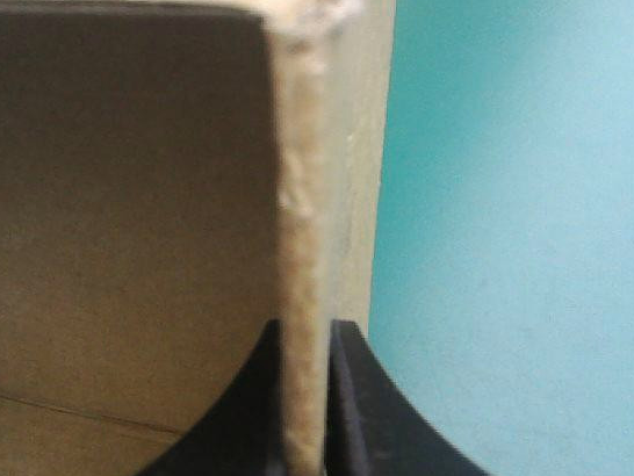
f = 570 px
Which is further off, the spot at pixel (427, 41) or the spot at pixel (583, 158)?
the spot at pixel (427, 41)
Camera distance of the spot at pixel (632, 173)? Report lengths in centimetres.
approx. 29 centimeters
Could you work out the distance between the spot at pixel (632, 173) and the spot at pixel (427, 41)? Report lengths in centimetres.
approx. 14 centimeters
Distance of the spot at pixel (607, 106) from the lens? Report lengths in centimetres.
approx. 31 centimeters
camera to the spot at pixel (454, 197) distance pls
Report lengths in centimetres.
approx. 29 centimeters
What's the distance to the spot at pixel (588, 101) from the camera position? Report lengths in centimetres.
approx. 32 centimeters
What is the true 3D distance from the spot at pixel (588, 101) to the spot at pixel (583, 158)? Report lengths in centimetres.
approx. 4 centimeters
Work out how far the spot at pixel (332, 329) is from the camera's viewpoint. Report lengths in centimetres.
approx. 11 centimeters
